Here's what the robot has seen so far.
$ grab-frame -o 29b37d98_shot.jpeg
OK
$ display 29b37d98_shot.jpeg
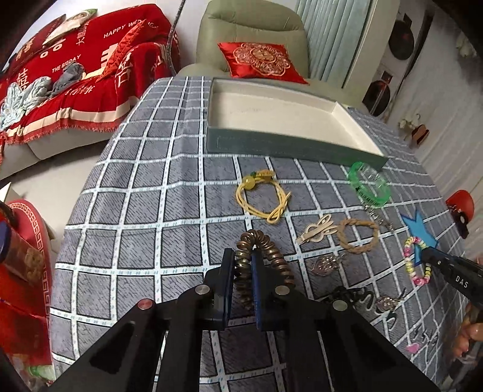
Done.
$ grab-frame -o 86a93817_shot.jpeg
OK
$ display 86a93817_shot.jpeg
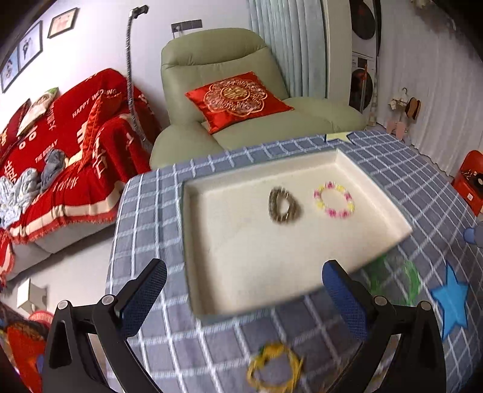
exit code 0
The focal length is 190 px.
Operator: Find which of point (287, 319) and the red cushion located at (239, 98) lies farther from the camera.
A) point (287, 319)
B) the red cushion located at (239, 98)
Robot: B)
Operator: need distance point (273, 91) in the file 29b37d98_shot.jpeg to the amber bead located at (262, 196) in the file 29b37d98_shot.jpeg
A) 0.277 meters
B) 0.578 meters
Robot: A)
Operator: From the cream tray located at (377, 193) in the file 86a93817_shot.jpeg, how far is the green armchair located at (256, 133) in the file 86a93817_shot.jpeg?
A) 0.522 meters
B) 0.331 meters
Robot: A)
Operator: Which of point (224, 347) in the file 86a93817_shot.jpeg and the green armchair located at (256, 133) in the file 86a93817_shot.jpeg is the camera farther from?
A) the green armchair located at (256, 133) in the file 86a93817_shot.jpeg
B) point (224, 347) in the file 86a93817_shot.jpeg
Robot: A)
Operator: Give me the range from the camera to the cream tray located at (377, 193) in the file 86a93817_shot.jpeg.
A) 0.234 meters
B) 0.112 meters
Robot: A)
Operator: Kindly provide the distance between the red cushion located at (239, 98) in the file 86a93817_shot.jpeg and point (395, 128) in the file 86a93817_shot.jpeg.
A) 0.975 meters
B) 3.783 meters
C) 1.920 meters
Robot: C)
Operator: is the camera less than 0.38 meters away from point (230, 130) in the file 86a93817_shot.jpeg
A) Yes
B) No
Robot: B)
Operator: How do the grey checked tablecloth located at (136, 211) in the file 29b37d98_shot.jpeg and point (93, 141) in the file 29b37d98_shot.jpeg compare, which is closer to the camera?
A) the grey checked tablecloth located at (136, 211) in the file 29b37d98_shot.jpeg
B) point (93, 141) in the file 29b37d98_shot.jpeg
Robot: A)
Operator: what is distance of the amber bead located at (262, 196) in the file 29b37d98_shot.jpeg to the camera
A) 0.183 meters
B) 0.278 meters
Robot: A)
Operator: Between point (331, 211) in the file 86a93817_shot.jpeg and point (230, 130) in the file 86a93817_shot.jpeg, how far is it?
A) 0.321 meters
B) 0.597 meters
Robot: B)
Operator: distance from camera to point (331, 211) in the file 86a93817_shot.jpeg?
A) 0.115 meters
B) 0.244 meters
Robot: B)
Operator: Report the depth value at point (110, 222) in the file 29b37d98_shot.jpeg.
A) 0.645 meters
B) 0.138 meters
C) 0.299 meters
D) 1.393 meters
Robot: B)
